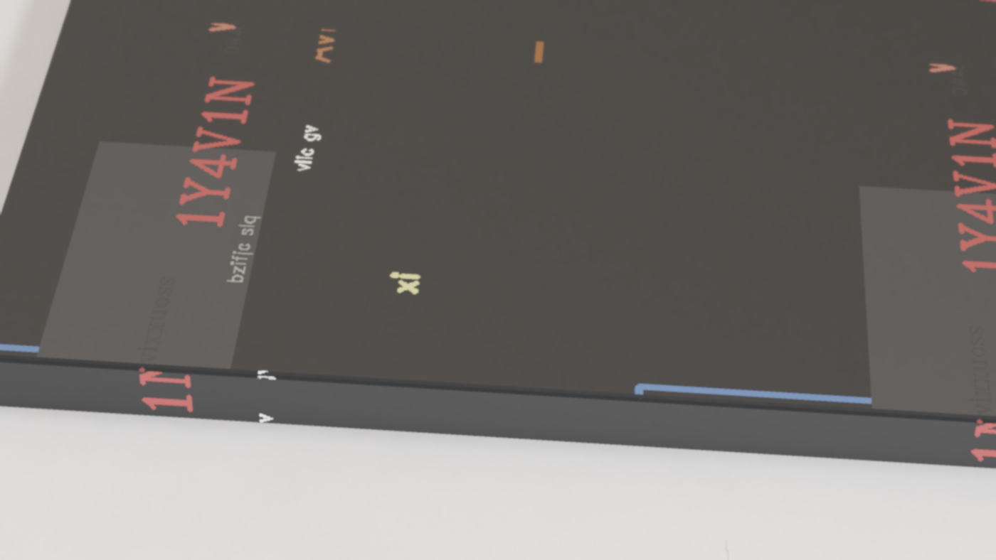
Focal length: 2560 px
So how far away from us is the spot at pixel 123,42 in this picture? Give it in m. No need to be exact. 0.54
Q: distance between the spot at pixel 548,72 and the spot at pixel 901,345? Give it in m. No need to be exact. 0.10
What's the z-distance of the spot at pixel 331,355 from the camera? Give it in m. No need to be exact. 0.47
what depth is the spot at pixel 104,114 at
Give it in m. No need to be exact. 0.52
Find the depth of the spot at pixel 901,345. Give it in m. No need to be exact. 0.48
What's the distance from my viewpoint to the spot at pixel 592,262? Give it in m. No need to be exact. 0.49
How far does the camera sit from the spot at pixel 548,72? Give it in m. No need to be exact. 0.54
is the camera less than 1 metre away from the spot at pixel 753,321
Write 1 for yes and 0 for no. 1
